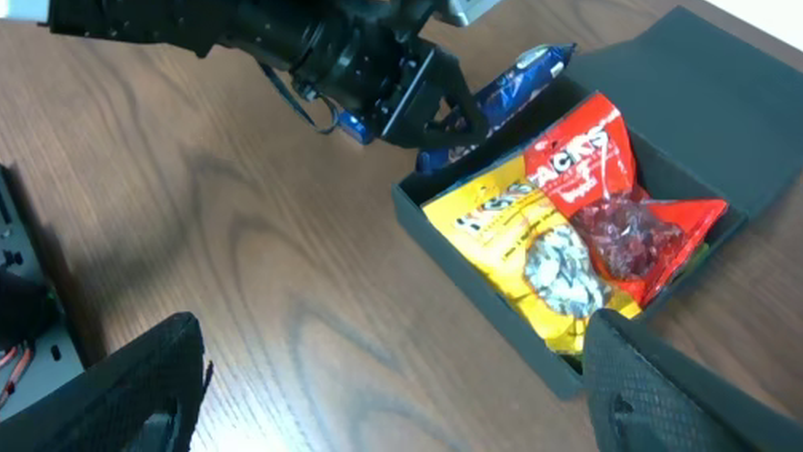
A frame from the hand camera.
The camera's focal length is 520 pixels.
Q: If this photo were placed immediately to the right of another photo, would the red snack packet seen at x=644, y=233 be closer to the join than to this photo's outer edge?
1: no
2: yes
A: 1
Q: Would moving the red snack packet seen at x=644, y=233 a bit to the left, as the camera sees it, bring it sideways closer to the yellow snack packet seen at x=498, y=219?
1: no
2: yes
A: 2
